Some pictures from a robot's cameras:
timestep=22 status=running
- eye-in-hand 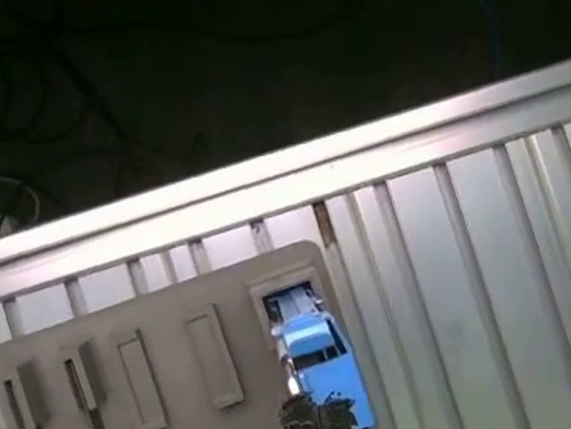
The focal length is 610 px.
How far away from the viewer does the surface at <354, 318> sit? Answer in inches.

14.9

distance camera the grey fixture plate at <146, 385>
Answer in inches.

14.0

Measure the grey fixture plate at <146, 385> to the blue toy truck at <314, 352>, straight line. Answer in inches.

6.8

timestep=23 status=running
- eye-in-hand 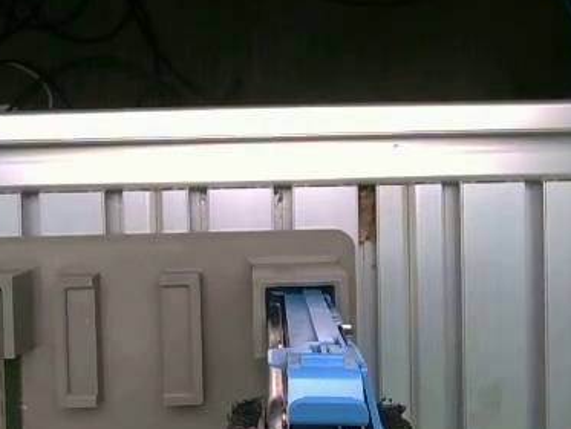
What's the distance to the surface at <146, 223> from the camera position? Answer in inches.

11.2

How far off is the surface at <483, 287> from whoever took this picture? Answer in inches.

11.5

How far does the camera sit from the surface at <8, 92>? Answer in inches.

42.7

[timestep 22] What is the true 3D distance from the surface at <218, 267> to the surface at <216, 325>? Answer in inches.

1.4

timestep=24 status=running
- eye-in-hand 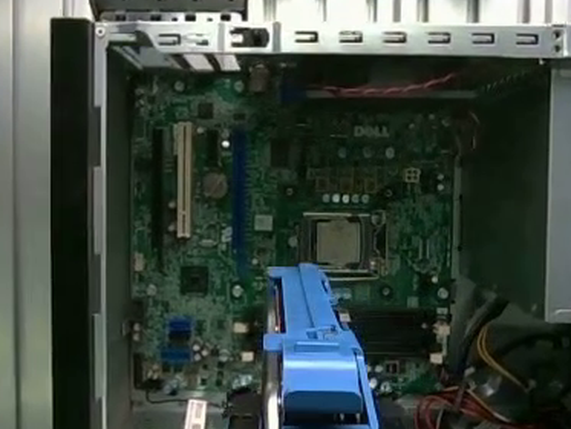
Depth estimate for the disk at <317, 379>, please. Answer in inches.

5.6

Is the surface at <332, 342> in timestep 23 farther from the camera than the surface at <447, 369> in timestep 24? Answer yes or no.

No.

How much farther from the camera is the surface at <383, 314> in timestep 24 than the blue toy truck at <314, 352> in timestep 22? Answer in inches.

9.6

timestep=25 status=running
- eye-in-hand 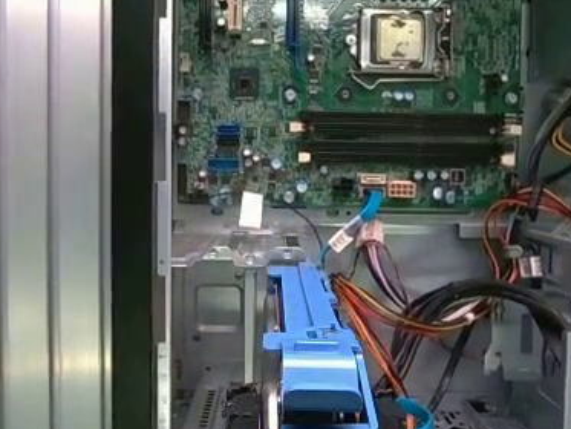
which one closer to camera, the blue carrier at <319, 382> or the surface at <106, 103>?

blue carrier at <319, 382>

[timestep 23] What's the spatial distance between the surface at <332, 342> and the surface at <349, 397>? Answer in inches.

1.3

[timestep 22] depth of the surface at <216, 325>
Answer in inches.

13.9

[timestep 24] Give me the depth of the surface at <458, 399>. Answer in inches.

17.1

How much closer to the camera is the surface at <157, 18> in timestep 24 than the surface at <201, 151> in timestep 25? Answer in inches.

3.3

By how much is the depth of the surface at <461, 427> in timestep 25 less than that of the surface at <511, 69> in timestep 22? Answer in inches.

31.4

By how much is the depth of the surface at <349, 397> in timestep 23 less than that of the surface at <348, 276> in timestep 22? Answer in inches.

9.5

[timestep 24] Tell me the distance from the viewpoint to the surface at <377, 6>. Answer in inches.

18.4

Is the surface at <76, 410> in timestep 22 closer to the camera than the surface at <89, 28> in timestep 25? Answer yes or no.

Yes.

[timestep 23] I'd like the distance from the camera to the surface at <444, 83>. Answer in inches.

43.5

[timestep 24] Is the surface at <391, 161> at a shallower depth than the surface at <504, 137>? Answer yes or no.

No.

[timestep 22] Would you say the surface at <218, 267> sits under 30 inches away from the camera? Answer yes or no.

Yes.

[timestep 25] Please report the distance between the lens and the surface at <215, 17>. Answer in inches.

16.5

